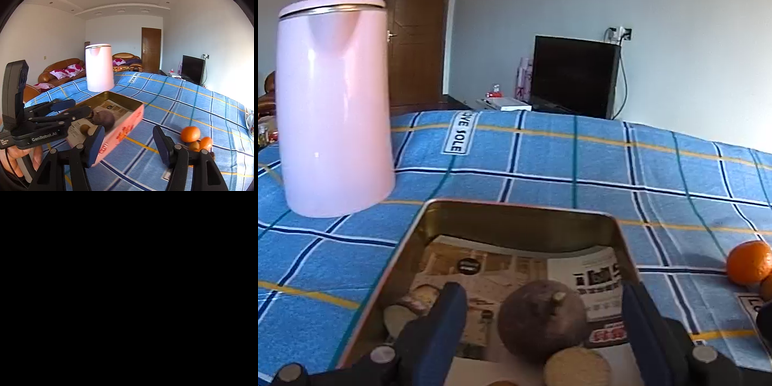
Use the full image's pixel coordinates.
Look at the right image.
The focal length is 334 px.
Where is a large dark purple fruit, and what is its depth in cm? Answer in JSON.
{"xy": [542, 320], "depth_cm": 16.1}
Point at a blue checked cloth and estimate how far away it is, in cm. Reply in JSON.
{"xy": [553, 169], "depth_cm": 41.9}
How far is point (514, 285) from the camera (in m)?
0.241
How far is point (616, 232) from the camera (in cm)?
25.0
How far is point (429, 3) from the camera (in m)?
3.559
